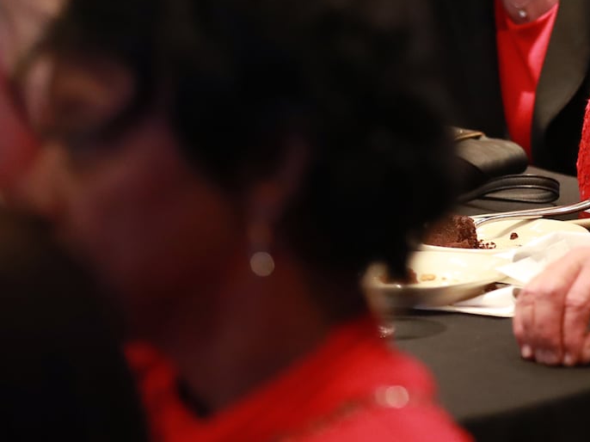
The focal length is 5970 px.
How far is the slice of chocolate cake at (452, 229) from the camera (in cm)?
600.0
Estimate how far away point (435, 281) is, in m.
5.914
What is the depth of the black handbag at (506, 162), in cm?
619.5
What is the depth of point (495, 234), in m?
6.055
